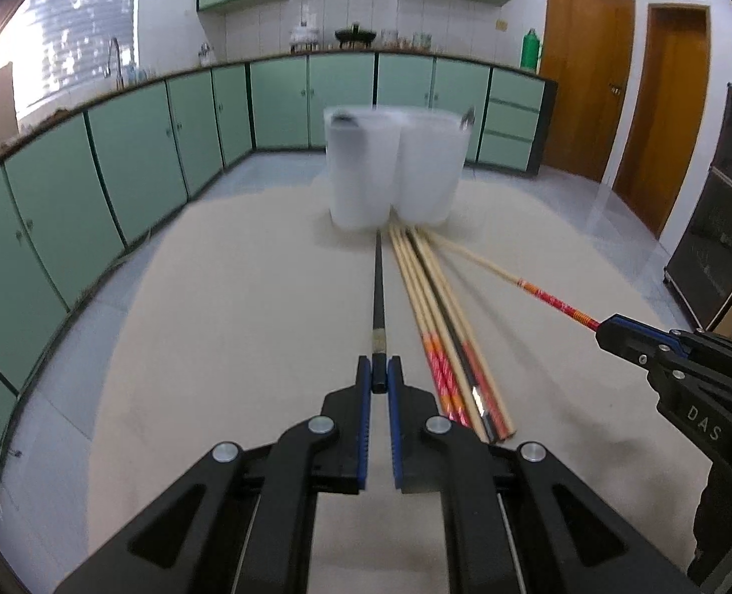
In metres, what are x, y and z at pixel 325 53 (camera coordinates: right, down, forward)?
(-0.289, -1.597, 1.536)

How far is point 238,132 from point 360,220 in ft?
6.804

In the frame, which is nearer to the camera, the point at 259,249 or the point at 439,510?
the point at 439,510

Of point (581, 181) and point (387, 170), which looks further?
point (581, 181)

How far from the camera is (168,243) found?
0.319 m

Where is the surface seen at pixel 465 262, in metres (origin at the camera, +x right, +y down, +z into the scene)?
(0.099, -0.035, 0.294)

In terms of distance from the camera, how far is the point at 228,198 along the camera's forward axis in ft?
1.309

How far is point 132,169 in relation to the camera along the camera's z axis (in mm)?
1013

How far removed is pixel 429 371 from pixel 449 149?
21.6 centimetres

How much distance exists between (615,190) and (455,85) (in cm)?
188.0

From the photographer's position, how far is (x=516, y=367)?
20.3 cm

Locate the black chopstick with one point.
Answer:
(378, 285)

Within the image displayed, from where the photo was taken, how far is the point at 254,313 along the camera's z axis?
0.240 m

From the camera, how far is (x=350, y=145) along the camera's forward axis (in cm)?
25.6

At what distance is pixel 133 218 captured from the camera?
3.649 ft

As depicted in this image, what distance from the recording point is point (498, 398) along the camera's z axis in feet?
0.595

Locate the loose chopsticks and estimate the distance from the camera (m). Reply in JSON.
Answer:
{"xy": [432, 309], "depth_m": 0.240}

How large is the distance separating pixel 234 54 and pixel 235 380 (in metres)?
3.092

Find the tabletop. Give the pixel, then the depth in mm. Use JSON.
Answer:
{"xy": [202, 339], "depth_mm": 218}

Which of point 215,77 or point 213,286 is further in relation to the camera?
point 215,77
